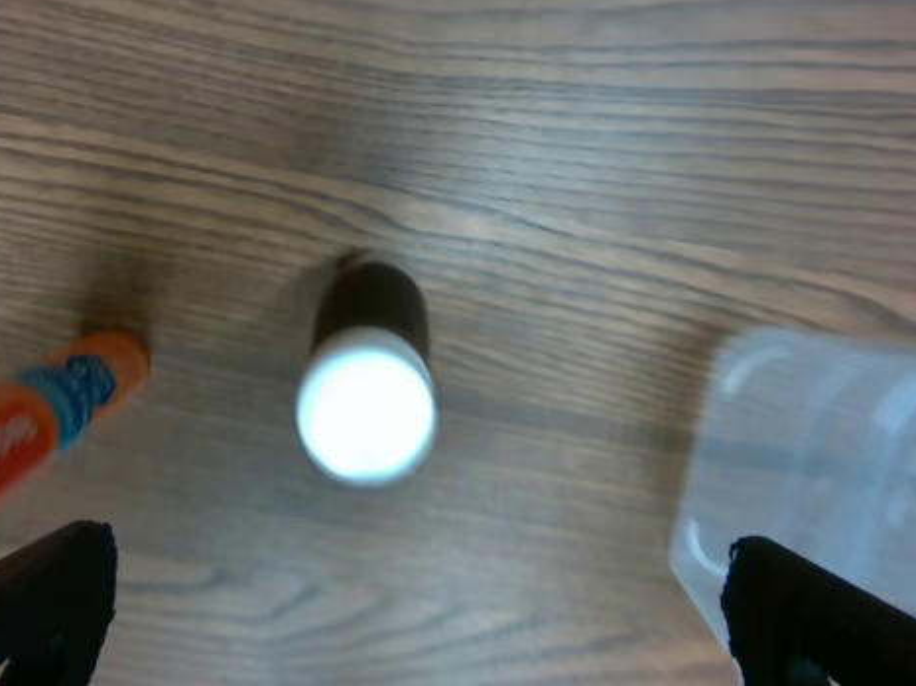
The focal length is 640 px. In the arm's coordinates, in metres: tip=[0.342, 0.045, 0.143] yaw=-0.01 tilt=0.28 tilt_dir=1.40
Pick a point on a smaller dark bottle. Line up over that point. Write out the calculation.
Smaller dark bottle: at (365, 393)
Spot straight below the gripper: (405, 456)
Gap right in the picture ≈ -0.008 m
Gap up in the picture ≈ 0.014 m
Picture right, in the arm's axes = (cos(yaw), sin(yaw)) = (cos(-0.01), sin(-0.01)) = (1.000, -0.010)
Picture up, in the arm's axes = (-sin(yaw), cos(yaw)) = (0.010, 1.000)
Move = gap right × picture right + gap up × picture up = -0.008 × (1.000, -0.010) + 0.014 × (0.010, 1.000) = (-0.008, 0.014) m
Goal = tip + move = (0.342, 0.045) + (-0.008, 0.014) = (0.334, 0.059) m
Distance to move = √((-0.008)² + 0.014²) = 0.016 m
Lined up before moving (within 0.02 m)? 0.016 < 0.02, so yes
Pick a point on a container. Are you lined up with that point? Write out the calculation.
Container: at (869, 456)
Spot straight below the gripper: (405, 456)
Gap right in the picture ≈ 0.195 m
Gap up in the picture ≈ -0.046 m
Picture right, in the arm's axes = (cos(yaw), sin(yaw)) = (cos(-0.01), sin(-0.01)) = (1.000, -0.010)
Picture up, in the arm's axes = (-sin(yaw), cos(yaw)) = (0.010, 1.000)
Move = gap right × picture right + gap up × picture up = 0.195 × (1.000, -0.010) + (-0.046) × (0.010, 1.000) = (0.195, -0.048) m
Goal = tip + move = (0.342, 0.045) + (0.195, -0.048) = (0.537, -0.003) m
Distance to move = √(0.195² + (-0.048)²) = 0.201 m
Lined up (within 0.02 m)? 0.201 ≥ 0.02, so no
